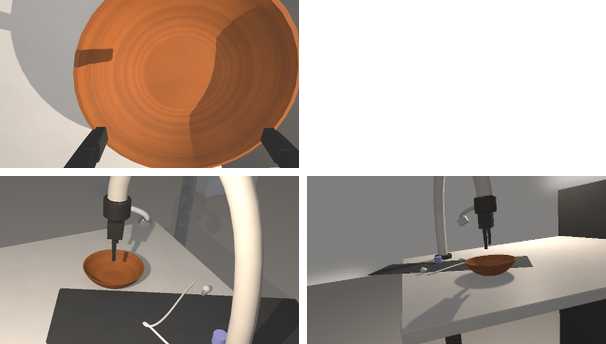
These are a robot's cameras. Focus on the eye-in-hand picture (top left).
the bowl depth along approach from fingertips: 3.4 inches.
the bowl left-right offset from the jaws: 0.4 inches right.
